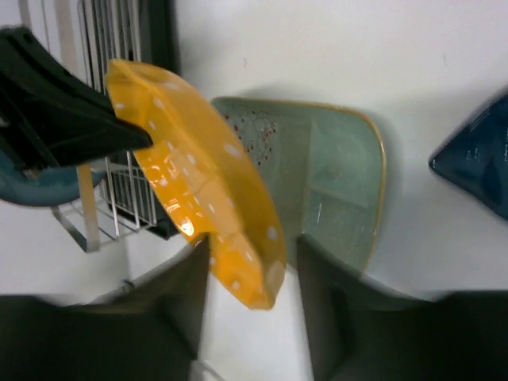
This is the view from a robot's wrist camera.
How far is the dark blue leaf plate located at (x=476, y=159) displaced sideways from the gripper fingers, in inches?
4.4 in right.

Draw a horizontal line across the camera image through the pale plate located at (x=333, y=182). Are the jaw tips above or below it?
The jaw tips appear below the pale plate located at (x=333, y=182) in the camera image.

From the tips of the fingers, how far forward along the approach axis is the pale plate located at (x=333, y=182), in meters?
Around 0.085 m forward.

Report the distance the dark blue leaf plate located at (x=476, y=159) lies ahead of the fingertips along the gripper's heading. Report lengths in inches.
I'd say 1.3 in.

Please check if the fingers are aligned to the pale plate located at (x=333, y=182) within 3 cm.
nope

